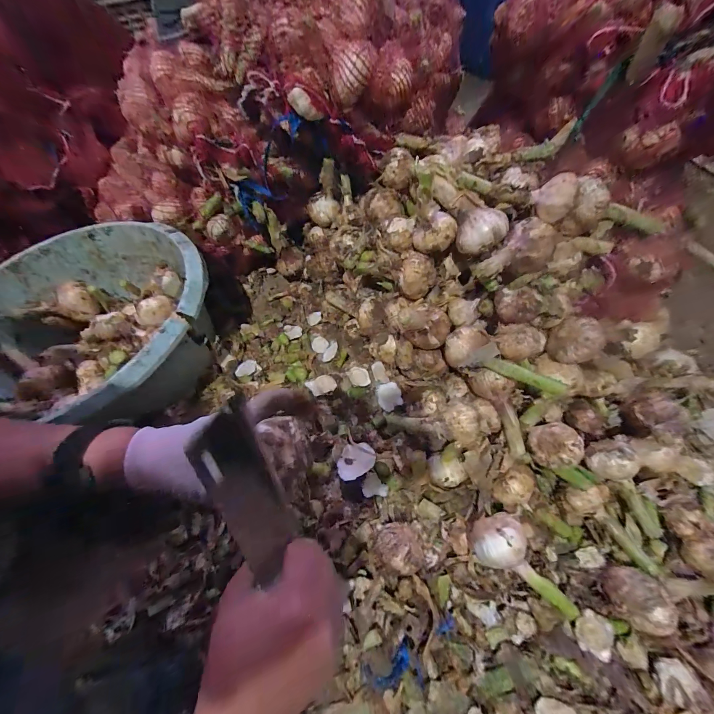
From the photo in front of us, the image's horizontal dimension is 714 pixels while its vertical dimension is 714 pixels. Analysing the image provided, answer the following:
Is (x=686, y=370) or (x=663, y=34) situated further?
(x=686, y=370)

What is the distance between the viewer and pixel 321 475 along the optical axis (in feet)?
1.309

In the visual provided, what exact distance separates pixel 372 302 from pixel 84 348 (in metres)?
0.480

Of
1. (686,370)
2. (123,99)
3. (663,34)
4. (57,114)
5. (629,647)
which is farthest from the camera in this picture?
(57,114)

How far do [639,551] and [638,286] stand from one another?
1.111ft

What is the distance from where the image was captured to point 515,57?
38.7 centimetres

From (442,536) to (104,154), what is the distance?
94.6cm

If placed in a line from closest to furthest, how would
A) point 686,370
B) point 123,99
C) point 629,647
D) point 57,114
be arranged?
point 629,647
point 686,370
point 123,99
point 57,114

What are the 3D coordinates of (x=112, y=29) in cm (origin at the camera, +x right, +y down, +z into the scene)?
(-59.6, -79.7, 76.1)

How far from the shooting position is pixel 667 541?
0.381 metres

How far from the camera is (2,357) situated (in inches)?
19.57

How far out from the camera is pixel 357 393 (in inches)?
18.76

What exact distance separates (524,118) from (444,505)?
529 millimetres

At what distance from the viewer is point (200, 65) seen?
0.440 meters

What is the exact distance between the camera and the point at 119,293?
0.616 metres

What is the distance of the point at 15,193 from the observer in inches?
23.79

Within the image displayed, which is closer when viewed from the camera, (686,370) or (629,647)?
(629,647)

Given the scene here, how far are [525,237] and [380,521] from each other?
36.6 cm

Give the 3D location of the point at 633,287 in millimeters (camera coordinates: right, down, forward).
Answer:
(390, -97, 447)

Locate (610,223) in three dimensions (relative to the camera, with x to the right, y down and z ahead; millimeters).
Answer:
(314, -166, 393)

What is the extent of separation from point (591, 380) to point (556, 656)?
31.2cm

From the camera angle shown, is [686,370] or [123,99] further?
[123,99]

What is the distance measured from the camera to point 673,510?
368 millimetres
